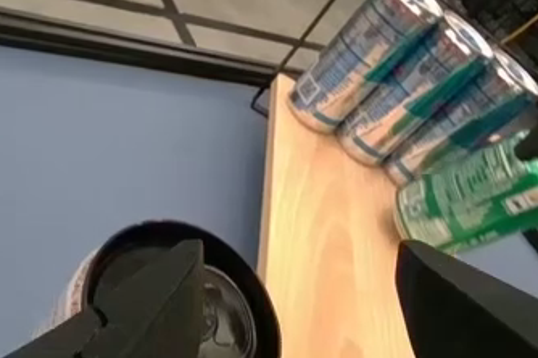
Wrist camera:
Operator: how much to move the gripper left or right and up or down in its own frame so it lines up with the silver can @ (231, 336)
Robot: left by 0.015 meters; down by 0.027 meters
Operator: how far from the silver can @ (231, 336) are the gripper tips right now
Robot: 0.033 meters
